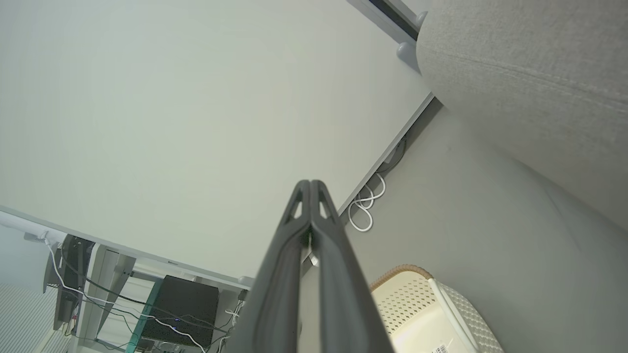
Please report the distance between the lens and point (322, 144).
I'd estimate 708 mm.
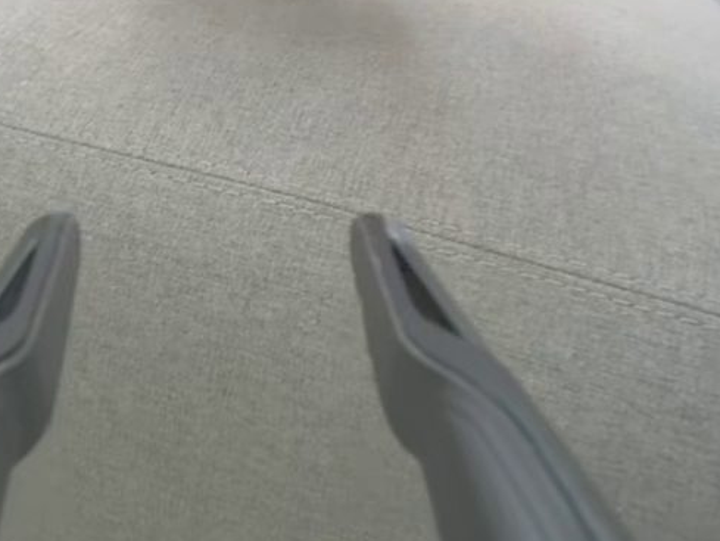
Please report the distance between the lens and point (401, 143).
I'd estimate 263 mm.
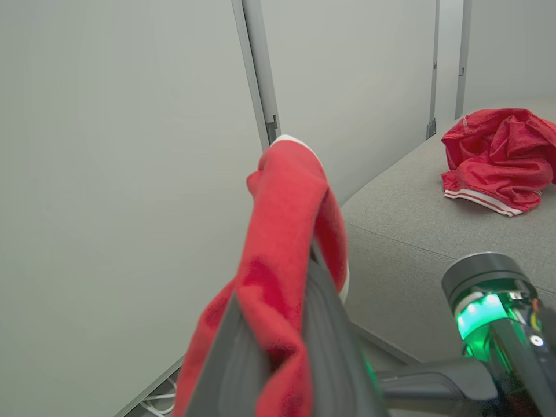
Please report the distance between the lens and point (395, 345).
I'd estimate 519 mm.
